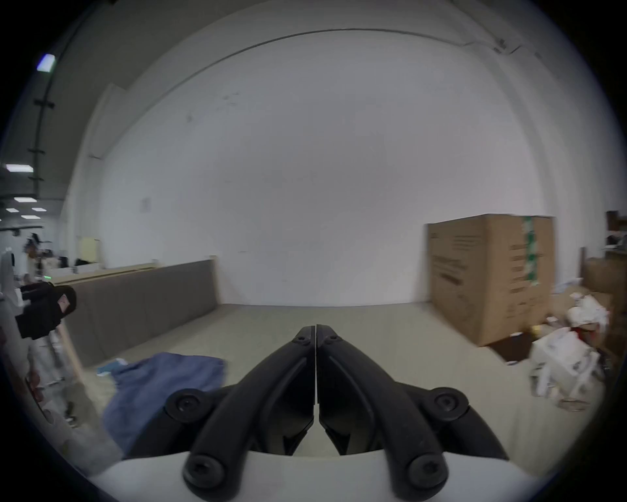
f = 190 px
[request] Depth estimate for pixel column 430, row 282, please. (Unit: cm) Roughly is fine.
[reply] 101 cm.
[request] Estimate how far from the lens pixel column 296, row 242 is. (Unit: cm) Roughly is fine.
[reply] 120 cm.
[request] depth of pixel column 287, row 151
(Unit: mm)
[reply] 1163 mm.
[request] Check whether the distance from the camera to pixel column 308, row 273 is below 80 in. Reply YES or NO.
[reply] YES.
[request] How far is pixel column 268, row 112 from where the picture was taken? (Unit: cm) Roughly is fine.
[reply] 116 cm.
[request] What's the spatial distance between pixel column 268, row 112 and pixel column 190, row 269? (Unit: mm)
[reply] 1295 mm.
